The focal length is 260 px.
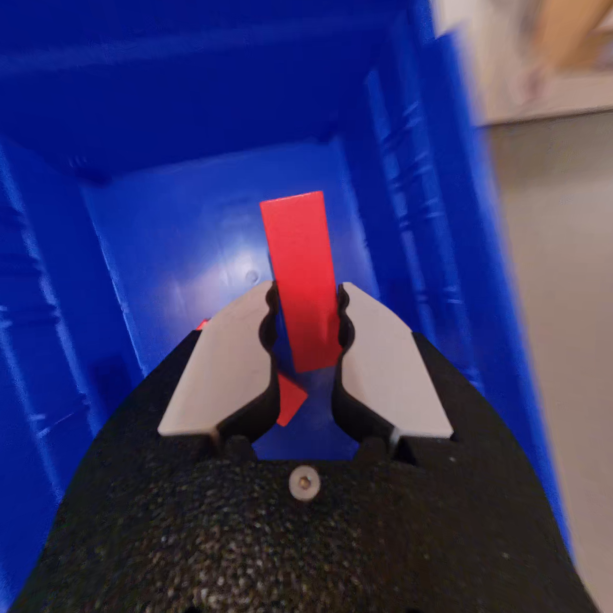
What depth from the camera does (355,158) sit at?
0.18 metres

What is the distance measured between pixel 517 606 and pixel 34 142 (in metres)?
0.23

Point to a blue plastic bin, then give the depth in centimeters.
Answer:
(185, 109), 14.0 centimeters

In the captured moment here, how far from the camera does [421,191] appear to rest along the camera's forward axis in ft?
0.45

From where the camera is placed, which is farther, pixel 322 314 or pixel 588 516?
pixel 588 516

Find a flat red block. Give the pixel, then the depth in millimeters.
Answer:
(300,265), 124 millimeters

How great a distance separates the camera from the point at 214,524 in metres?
0.04

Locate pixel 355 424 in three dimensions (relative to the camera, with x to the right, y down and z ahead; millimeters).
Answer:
(13, 32, 71)

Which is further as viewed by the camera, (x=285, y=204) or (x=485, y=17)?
(x=485, y=17)

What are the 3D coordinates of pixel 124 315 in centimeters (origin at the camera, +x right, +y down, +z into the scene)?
(-12.6, 0.6, 17.8)

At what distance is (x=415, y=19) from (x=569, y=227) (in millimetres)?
239

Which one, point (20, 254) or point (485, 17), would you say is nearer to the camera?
point (20, 254)

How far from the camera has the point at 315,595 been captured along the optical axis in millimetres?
37

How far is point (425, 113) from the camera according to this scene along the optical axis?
122mm

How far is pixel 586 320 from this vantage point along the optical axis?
9.66 inches

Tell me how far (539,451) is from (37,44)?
264 millimetres

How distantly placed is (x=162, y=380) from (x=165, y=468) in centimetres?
2.6

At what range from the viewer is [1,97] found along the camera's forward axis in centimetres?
10.9

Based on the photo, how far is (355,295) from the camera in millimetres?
113
